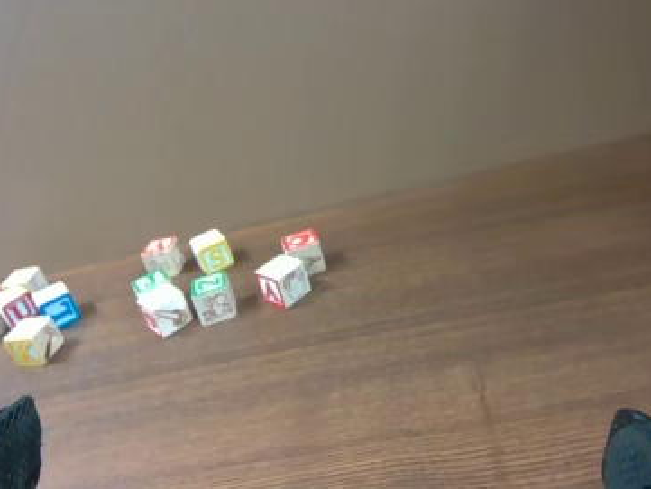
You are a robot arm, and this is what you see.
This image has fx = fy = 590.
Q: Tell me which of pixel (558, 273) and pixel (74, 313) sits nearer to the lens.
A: pixel (558, 273)
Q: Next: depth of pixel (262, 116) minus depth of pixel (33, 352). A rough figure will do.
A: around 4in
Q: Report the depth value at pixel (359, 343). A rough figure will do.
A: around 16in
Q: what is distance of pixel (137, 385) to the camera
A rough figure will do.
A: around 17in
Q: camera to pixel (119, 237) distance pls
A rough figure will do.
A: around 25in
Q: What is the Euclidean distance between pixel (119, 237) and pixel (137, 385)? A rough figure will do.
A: around 10in
